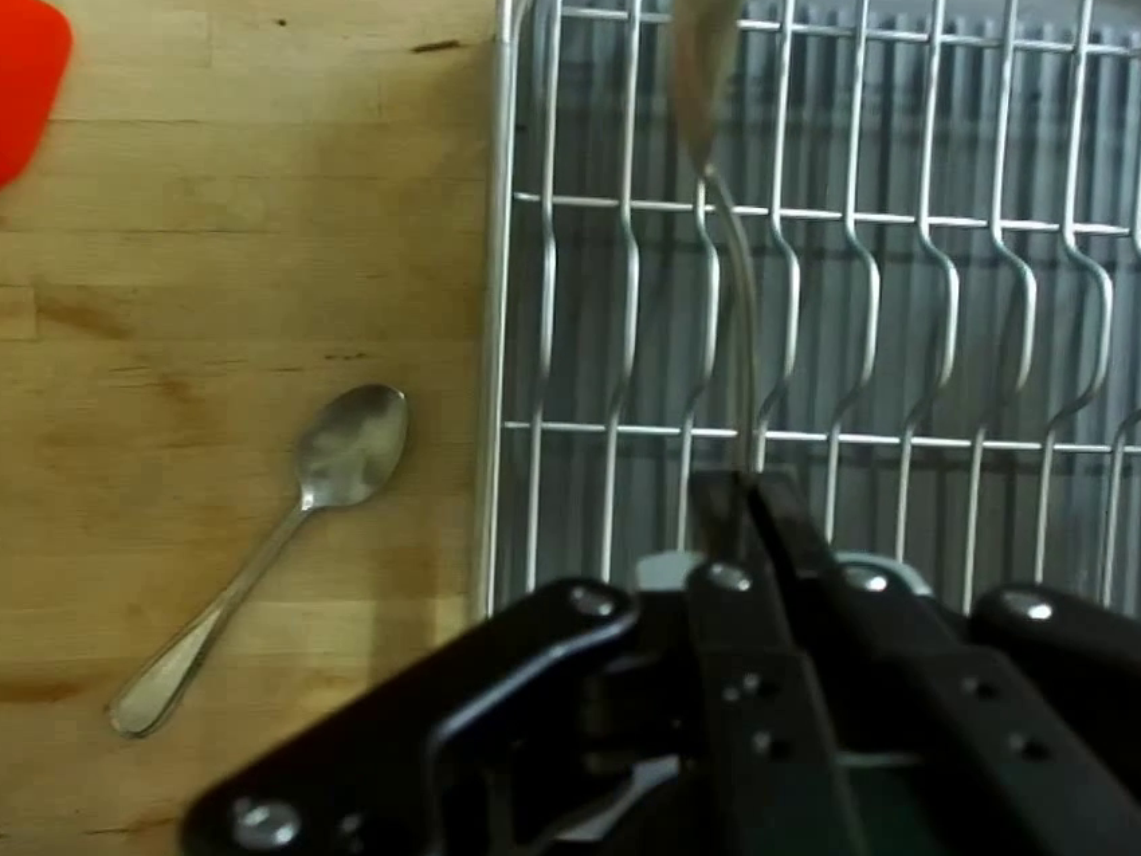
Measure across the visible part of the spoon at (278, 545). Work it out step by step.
Actual size ≈ 19.3 cm
Edge pixels: (135, 737), (395, 389)
Size in the image = √((395 − 135)² + (737 − 389)²) = 434 px
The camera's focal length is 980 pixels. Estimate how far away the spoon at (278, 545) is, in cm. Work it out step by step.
Depth = focal length × actual size / size in the image = 980 × 19.3 / 434 = 43.6 cm
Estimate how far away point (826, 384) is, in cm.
40.4
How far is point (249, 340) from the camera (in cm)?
43.0
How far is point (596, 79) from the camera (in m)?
0.388
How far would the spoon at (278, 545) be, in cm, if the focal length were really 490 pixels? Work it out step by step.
Depth = focal length × actual size / size in the image = 490 × 19.3 / 434 = 21.8 cm
